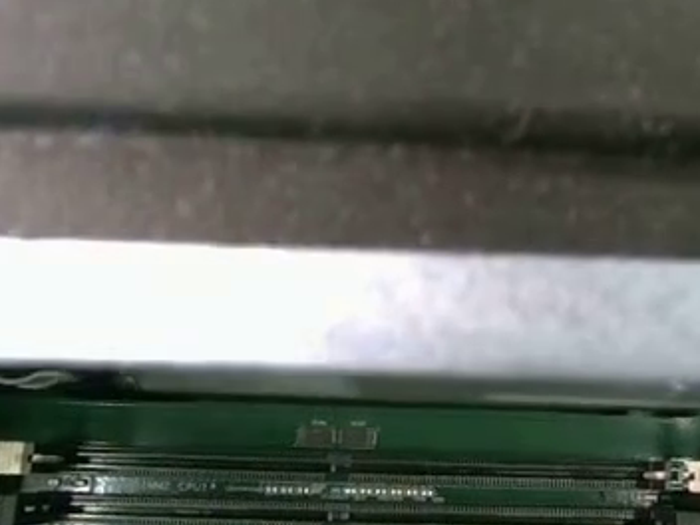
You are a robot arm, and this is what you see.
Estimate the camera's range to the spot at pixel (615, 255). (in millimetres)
33 mm
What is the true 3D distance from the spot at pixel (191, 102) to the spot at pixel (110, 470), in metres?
0.158 m
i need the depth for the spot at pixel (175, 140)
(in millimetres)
35 mm
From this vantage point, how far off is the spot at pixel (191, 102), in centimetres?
3.4 cm
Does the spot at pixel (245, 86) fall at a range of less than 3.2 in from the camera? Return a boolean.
true
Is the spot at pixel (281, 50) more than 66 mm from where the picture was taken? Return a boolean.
false
